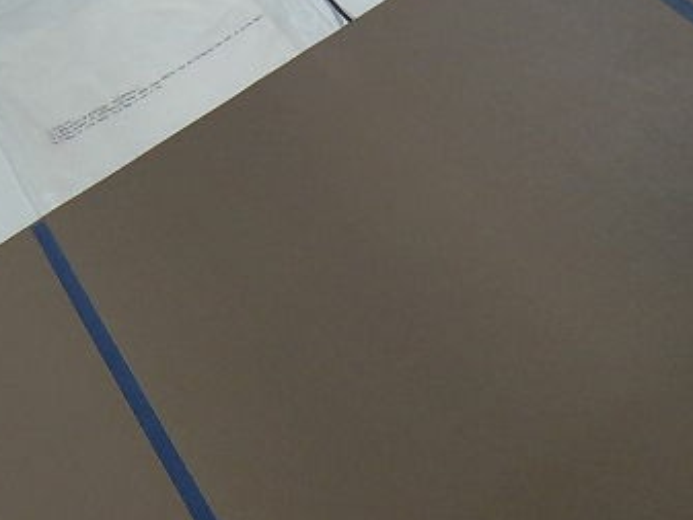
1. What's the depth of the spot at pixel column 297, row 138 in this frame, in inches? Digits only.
23.8
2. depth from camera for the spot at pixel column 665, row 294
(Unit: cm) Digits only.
49.4
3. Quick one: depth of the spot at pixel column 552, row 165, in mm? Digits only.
552
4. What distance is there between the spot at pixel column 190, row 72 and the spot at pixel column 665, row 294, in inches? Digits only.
18.3
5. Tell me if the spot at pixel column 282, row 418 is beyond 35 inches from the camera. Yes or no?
no
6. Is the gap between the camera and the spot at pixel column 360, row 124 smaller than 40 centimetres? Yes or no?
no
